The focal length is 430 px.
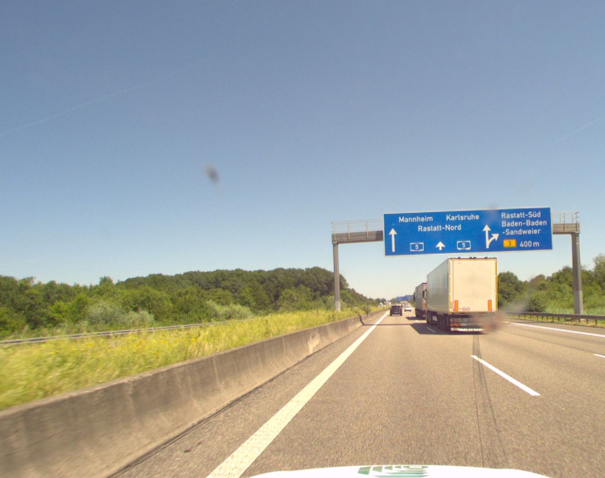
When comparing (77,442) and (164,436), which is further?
(164,436)

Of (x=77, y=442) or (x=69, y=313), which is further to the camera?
(x=69, y=313)

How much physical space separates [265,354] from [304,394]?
219cm

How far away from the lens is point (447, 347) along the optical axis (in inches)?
565

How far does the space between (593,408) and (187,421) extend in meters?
5.56

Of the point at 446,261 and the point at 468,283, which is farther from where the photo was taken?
the point at 446,261

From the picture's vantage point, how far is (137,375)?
5.10 metres

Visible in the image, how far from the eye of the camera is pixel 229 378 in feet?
24.2

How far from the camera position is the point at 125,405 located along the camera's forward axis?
4682 millimetres

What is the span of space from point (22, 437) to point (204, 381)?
3.09 meters

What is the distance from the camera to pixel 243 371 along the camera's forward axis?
26.3ft

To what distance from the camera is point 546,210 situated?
3196 centimetres

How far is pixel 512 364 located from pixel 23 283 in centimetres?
8575

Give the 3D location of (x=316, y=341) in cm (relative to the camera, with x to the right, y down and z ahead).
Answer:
(55, 355, 1510)

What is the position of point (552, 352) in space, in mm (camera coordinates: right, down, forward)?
(7918, 3441, 12171)

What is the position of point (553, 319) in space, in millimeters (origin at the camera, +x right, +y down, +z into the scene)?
(21241, 6448, 32841)

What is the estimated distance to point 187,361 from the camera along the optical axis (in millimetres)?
6303

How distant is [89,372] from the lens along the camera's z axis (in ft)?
16.9

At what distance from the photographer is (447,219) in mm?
33629

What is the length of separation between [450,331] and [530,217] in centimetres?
1535

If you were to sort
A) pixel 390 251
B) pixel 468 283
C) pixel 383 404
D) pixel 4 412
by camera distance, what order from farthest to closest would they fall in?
pixel 390 251
pixel 468 283
pixel 383 404
pixel 4 412

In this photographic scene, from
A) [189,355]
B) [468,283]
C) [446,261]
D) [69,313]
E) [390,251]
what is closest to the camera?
[189,355]

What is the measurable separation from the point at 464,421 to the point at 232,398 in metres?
3.66
